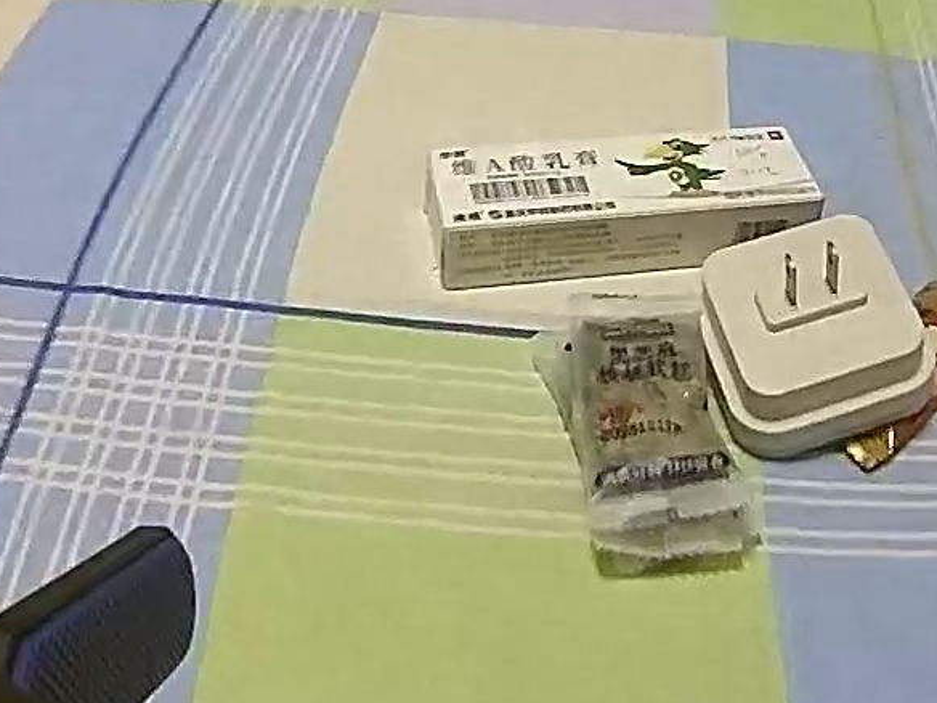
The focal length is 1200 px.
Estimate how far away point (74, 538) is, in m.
0.30
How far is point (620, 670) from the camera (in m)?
0.29
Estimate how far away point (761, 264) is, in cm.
35.3
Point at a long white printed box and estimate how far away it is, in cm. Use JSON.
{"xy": [586, 204], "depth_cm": 37.5}
